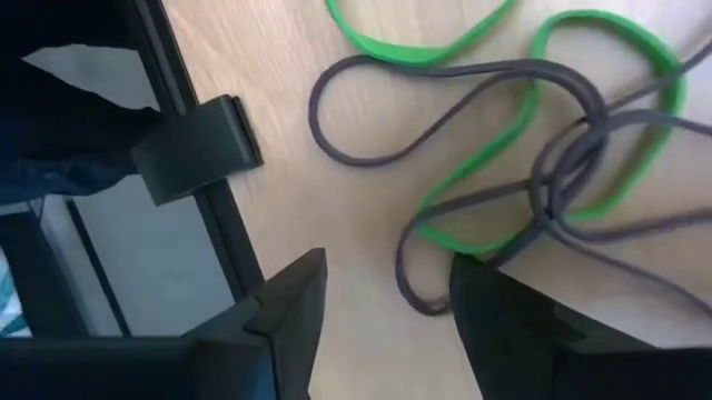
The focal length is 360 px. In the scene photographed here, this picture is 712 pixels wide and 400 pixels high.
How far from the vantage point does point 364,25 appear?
0.310 ft

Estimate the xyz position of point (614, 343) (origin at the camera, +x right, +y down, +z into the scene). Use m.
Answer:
(0.041, 0.023, 0.057)

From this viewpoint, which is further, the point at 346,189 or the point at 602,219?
the point at 346,189

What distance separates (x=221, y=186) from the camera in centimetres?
12.7

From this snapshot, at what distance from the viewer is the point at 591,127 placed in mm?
81

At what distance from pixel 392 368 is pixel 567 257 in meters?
0.067

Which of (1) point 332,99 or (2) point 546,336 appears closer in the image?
(2) point 546,336

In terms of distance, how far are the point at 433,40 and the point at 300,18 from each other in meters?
0.038

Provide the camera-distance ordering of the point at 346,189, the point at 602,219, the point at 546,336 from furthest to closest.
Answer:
the point at 346,189 > the point at 602,219 > the point at 546,336

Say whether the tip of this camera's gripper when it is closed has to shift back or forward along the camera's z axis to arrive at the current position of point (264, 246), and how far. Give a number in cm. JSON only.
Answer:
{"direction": "forward", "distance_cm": 1.9}

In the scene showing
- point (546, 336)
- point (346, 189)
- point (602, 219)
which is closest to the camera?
point (546, 336)

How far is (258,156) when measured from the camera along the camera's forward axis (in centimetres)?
11.8

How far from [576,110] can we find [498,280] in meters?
0.043

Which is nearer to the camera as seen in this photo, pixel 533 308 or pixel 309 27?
pixel 533 308

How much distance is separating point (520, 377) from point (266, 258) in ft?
0.293

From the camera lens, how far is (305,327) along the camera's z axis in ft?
0.255

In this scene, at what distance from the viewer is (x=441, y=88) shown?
0.091m

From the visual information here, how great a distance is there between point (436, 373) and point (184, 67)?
131mm

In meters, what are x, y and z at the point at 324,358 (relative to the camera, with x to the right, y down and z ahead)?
(-0.012, 0.058, 0.133)

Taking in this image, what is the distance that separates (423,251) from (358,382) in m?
0.059

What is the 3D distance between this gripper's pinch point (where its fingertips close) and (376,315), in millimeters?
22

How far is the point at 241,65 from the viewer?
0.112 metres

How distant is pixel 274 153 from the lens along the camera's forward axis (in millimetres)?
116

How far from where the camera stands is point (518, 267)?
0.318 feet

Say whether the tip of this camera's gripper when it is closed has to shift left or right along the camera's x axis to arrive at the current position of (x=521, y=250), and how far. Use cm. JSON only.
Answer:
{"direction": "right", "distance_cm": 3.2}

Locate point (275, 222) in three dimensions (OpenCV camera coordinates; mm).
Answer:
(-28, 7, 124)

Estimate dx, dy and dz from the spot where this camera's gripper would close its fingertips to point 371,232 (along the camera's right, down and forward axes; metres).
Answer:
(-0.006, -0.009, 0.002)
